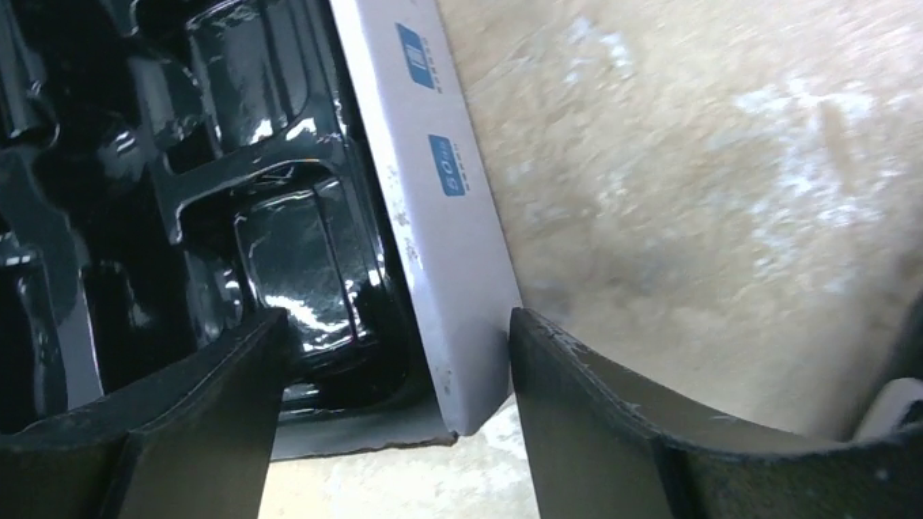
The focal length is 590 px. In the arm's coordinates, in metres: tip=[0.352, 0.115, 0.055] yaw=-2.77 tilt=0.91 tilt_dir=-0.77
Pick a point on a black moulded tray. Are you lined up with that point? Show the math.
Black moulded tray: pixel (102, 184)
Going straight down, the gripper lands at: (396, 327)
Offset right in the image: about -0.106 m
Offset up in the image: about 0.038 m
Image right, in the arm's axes = (cos(yaw), sin(yaw)) = (cos(-2.77), sin(-2.77)) = (-0.932, -0.363)
Image up, in the arm's axes = (-sin(yaw), cos(yaw)) = (0.363, -0.932)
Move = offset right * image right + offset up * image up = -0.106 * (-0.932, -0.363) + 0.038 * (0.363, -0.932) = (0.113, 0.003) m
New position = tip + move = (0.352, 0.115) + (0.113, 0.003) = (0.465, 0.118) m
Length of the move = sqrt(0.113^2 + 0.003^2) = 0.113 m
Lined up (within 0.02 m)? 0.113 >= 0.02, so no
